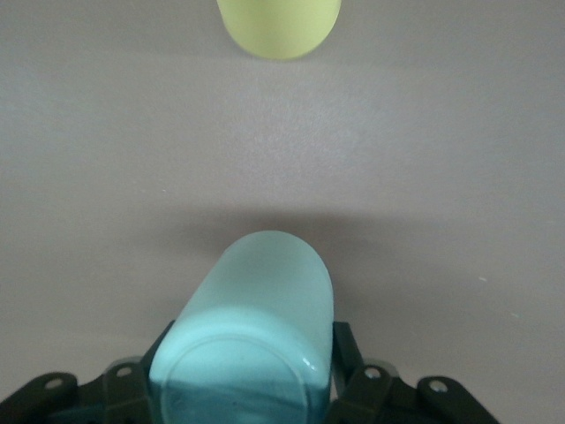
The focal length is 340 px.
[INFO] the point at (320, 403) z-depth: 4.1 inches
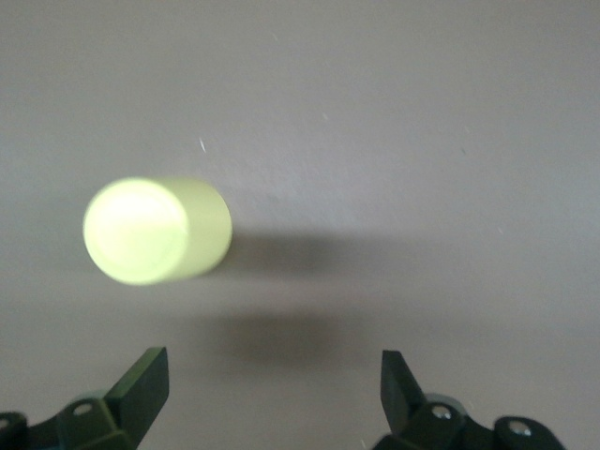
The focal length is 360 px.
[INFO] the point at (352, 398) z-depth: 11.0 inches
